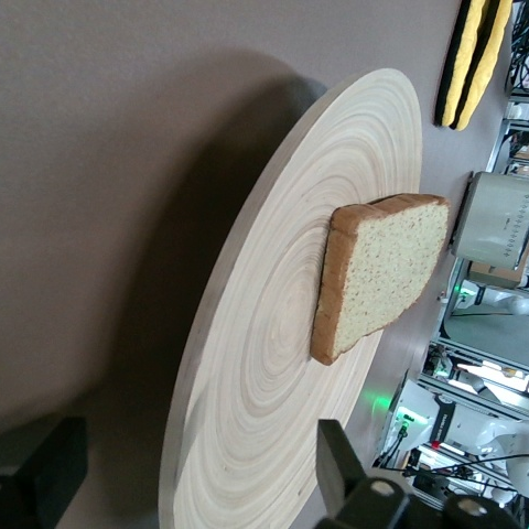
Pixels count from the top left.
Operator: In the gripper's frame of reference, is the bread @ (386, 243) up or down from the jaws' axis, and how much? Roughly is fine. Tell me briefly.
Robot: It's 7 centimetres up in the gripper's frame.
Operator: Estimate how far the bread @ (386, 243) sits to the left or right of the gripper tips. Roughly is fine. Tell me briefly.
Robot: Should be 12 centimetres to the right.
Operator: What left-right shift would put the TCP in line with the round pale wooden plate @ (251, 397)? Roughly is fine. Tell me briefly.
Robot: Something like 2 centimetres to the right.
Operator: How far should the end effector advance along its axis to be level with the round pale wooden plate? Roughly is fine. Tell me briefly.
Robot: The round pale wooden plate: 8 centimetres.
